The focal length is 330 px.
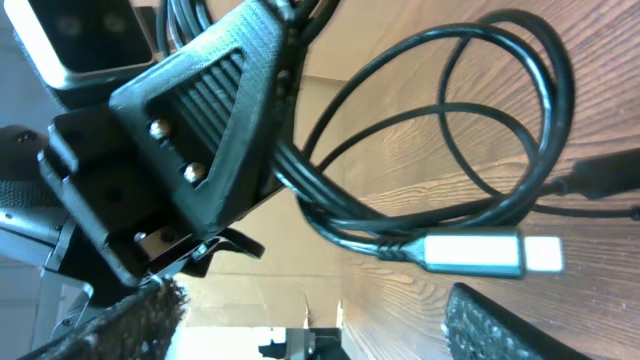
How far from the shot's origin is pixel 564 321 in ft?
0.927

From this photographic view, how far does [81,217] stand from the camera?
12.2 cm

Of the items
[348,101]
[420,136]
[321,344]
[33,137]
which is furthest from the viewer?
[321,344]

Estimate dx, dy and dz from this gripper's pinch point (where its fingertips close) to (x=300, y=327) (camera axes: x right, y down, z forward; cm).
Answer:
(-4.9, 40.6, 86.3)

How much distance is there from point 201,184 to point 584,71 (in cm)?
33.0

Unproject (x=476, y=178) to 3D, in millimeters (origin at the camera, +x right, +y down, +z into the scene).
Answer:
(199, 0, 406)

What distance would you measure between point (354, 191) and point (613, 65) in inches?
27.37

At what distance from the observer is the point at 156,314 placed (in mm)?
83

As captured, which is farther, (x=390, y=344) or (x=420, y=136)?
(x=390, y=344)

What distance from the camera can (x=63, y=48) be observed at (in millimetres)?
131

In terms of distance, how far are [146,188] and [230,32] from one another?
72mm

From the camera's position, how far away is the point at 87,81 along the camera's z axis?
13.8 centimetres

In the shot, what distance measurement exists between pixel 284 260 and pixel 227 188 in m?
0.902

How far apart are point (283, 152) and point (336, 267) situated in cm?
93.2

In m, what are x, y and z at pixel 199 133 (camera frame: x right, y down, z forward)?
(-0.044, -0.017, 0.120)

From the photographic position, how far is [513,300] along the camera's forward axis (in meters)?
0.338

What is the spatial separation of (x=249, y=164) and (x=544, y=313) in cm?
33.0

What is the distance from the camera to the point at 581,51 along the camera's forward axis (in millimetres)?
282

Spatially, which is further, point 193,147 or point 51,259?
point 51,259

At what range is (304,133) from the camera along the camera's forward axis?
1.038 metres

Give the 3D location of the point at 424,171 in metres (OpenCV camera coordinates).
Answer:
(0.178, -0.011, 0.539)

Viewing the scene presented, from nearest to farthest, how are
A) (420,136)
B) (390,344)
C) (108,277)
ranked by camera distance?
(108,277) → (420,136) → (390,344)

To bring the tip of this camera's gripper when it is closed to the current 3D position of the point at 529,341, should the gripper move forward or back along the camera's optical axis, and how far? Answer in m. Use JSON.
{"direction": "back", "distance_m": 0.034}

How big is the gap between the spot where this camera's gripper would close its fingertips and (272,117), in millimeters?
58

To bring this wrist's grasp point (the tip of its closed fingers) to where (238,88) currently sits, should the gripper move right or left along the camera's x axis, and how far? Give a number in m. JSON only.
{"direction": "left", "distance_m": 0.024}

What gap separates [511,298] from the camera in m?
0.342

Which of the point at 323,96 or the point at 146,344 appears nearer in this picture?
the point at 146,344
